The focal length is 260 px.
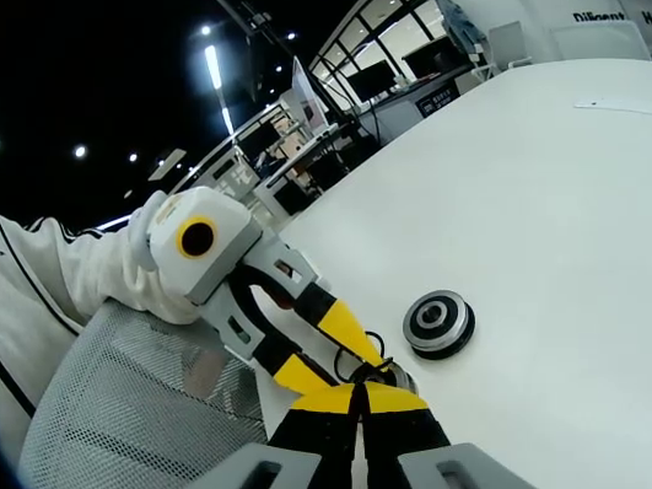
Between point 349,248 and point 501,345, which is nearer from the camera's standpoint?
point 501,345

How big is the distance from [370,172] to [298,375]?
465 mm

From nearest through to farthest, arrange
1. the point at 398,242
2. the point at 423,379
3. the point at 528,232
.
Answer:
the point at 423,379 → the point at 528,232 → the point at 398,242

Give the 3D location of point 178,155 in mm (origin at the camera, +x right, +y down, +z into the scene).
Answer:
(-3094, -1872, 4562)

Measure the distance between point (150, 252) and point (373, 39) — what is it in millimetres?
4827

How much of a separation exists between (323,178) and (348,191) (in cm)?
346.0

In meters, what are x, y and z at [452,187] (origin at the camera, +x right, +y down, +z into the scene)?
(0.145, -0.069, 0.272)

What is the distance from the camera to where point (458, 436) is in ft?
0.29

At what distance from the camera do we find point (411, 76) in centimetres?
334.8

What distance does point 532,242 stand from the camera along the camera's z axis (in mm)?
142

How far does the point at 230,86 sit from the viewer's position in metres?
3.68

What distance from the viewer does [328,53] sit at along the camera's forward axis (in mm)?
4364

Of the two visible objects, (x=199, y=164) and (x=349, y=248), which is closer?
(x=349, y=248)

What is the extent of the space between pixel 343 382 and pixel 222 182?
574.3 cm

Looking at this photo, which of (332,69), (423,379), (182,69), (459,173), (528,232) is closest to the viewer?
(423,379)

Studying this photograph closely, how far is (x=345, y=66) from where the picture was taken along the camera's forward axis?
4409 millimetres

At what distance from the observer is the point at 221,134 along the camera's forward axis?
525.7 cm

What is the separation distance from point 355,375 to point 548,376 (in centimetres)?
10.9

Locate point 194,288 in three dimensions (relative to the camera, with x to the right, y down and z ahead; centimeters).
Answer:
(-9.2, 2.9, 16.2)

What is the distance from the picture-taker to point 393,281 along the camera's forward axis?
0.703 feet

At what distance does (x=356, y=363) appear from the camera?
0.17 metres

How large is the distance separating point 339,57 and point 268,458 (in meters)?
5.75

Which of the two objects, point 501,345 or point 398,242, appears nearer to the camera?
point 501,345
